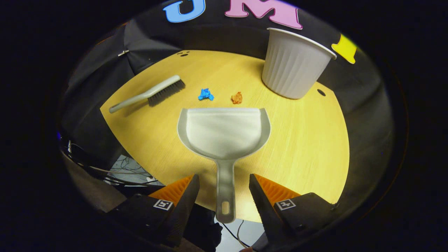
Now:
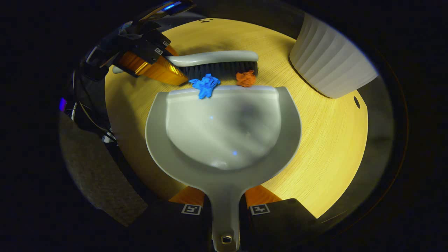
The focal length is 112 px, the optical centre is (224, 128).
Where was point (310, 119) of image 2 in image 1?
[289, 117]
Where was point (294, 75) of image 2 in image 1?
[269, 92]
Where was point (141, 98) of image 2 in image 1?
[161, 128]
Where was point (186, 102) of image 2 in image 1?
[209, 124]
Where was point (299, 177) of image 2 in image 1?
[301, 153]
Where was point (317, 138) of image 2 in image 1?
[300, 127]
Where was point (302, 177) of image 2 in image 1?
[303, 152]
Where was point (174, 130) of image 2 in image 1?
[208, 144]
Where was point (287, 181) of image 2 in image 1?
[295, 157]
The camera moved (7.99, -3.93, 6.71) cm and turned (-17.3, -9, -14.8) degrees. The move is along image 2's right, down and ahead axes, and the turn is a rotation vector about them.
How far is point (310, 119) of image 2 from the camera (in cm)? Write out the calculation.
Same point in image 1: (289, 117)
Lens distortion: too large to triangulate
Estimated depth ~ 16.3 cm
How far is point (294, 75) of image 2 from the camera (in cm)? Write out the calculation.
Same point in image 1: (269, 92)
Lens distortion: too large to triangulate
Estimated depth ~ 18.6 cm
